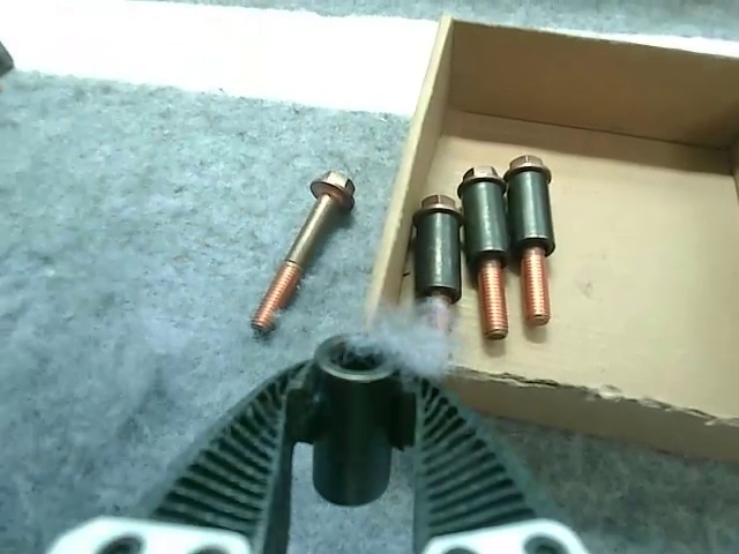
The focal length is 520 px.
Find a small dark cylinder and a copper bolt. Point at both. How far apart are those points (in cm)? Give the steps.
Small dark cylinder: at (352, 449), depth: about 11.6 cm
Copper bolt: at (331, 189), depth: about 22.0 cm
Offset in the image plane: about 7.7 cm
Depth offset = 22.0 - 11.6 = 10.4 cm
Distance = sqrt(offset in the image plane^2 + depth offset^2) = sqrt(7.7^2 + 10.4^2) = 12.9 cm
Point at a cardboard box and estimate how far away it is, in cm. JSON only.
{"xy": [632, 124], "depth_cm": 24.7}
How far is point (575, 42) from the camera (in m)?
0.218
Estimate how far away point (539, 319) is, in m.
0.196
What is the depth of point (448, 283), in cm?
19.4
